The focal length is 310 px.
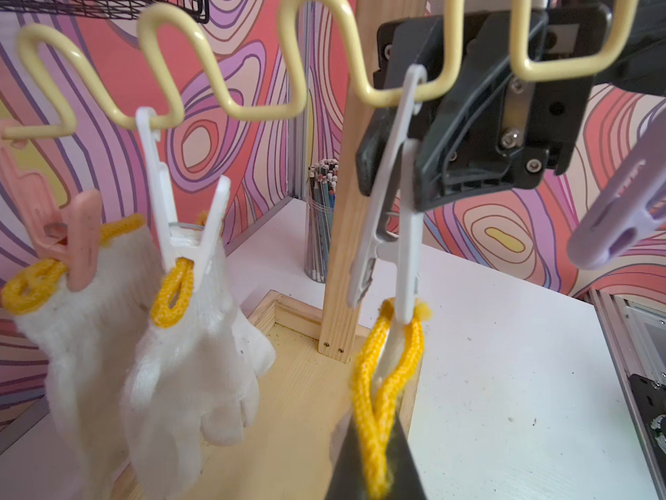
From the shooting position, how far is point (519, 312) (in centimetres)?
54.4

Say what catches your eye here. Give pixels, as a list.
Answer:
- white clip [387,226]
- unused lilac clip [664,178]

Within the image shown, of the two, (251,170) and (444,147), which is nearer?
(444,147)

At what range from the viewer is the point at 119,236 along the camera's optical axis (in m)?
0.174

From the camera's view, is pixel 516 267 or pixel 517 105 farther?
pixel 516 267

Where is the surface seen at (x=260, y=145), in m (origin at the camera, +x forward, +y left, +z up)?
(0.638, 0.139, 0.196)

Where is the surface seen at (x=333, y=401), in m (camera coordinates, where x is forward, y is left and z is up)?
(0.402, -0.004, -0.183)

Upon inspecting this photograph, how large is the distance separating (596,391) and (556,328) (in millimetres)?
115

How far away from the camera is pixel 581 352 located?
484 mm

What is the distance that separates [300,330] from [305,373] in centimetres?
6.3

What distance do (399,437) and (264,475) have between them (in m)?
0.330

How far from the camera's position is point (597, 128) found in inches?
18.41

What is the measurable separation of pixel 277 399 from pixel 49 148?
34.8 cm

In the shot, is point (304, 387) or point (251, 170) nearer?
point (304, 387)

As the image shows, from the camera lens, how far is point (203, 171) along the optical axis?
21.02 inches

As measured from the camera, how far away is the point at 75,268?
6.31 inches

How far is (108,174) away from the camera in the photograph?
0.405 meters

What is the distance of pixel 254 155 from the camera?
0.632 metres
